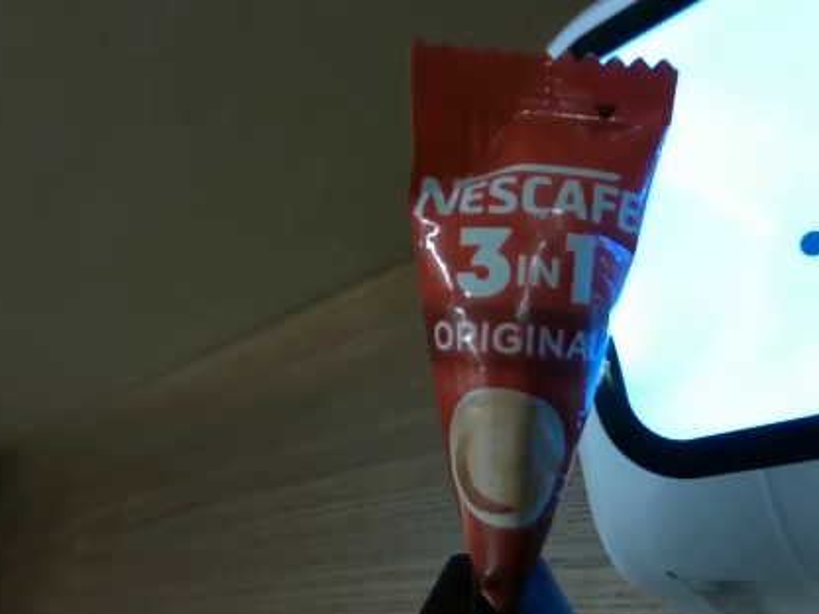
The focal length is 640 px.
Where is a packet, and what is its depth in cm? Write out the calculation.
Position in the image: (537, 126)
Edges: (500, 612), (545, 57)
Apparent span = sqrt((545 - 500)**2 + (612 - 57)**2) = 557 px
True span ~ 6.7 cm
Depth = focal length * true span / apparent span = 640 * 6.7 / 557 = 7.7 cm
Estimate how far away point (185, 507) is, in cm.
36.0
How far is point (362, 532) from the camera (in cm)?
25.8
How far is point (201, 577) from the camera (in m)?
0.323
